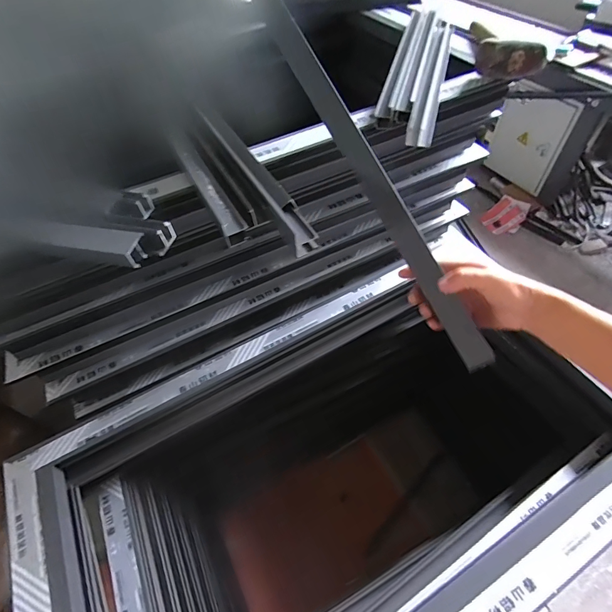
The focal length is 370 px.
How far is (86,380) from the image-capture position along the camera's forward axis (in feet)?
2.238

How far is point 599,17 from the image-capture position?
1.837 meters

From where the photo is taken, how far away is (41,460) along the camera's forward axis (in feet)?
1.943

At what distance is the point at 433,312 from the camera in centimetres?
45.5

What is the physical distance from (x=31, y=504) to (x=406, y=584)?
23.90 inches

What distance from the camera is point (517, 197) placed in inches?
85.81

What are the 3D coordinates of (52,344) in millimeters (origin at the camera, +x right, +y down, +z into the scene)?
(-438, 67, 644)

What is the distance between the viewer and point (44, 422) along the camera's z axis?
1.295m

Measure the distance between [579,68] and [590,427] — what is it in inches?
74.18

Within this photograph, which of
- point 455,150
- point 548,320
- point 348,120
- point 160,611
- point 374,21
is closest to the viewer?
point 548,320

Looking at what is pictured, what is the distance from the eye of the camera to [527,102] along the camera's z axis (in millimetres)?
1921

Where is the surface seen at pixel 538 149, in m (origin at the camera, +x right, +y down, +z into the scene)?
(1.242, -0.834, 1.985)

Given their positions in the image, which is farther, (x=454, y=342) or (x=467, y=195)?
(x=467, y=195)

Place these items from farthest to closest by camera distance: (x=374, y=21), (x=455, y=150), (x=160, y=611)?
(x=374, y=21) > (x=455, y=150) > (x=160, y=611)

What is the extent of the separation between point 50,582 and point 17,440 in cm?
100.4

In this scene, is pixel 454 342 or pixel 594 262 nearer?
pixel 454 342

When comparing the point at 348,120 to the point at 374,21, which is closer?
the point at 348,120

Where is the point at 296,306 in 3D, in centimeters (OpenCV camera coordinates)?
(-2.1, 0.2, 86.1)

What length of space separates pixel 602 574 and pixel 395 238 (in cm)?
140.2

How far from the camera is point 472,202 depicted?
2.087 metres

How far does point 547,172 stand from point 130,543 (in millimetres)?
2411

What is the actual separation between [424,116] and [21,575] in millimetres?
837

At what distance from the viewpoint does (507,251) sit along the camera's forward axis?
207.7cm
